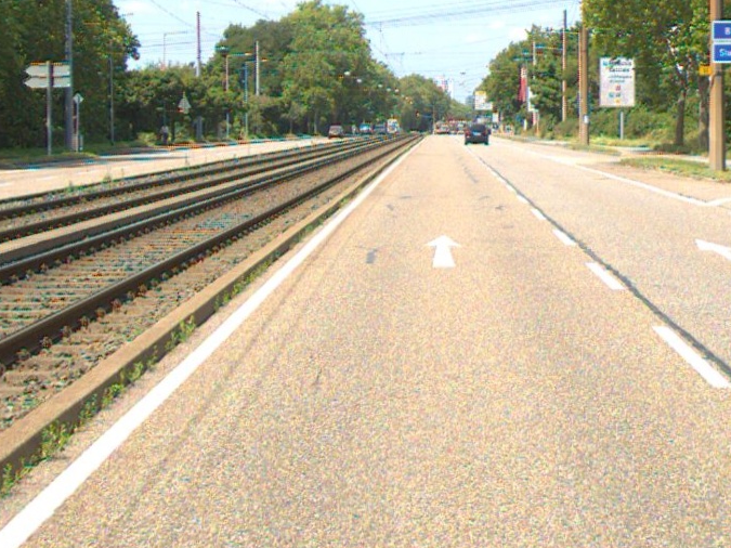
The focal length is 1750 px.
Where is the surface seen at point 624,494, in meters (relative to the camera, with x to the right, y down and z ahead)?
(1.07, 0.86, 7.25)

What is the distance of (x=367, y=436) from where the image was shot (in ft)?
28.2

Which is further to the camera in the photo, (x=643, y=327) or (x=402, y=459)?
(x=643, y=327)

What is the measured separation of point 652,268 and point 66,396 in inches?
431

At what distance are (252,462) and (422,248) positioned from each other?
43.2ft

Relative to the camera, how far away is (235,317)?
1362 centimetres

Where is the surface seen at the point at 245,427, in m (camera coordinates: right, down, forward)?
(-0.60, 0.72, 8.89)

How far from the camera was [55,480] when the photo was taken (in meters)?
7.62

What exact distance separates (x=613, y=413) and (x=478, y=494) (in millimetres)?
2301

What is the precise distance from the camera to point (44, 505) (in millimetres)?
7082

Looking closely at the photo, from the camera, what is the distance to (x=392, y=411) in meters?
9.34

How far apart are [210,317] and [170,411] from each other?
4.19 metres

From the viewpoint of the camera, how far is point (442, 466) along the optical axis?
310 inches

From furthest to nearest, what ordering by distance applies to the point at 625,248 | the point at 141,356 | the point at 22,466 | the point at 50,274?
the point at 625,248 → the point at 50,274 → the point at 141,356 → the point at 22,466

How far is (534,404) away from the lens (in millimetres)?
9552

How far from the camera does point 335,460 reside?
8.00 meters

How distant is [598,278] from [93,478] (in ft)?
33.5

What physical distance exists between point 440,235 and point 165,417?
48.8 feet

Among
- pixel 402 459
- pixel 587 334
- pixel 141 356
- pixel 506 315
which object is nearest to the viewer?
pixel 402 459

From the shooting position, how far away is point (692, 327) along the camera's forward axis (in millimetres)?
13210

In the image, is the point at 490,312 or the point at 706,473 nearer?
the point at 706,473

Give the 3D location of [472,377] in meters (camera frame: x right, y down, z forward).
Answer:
(0.65, 0.59, 10.58)

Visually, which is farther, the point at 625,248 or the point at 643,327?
the point at 625,248
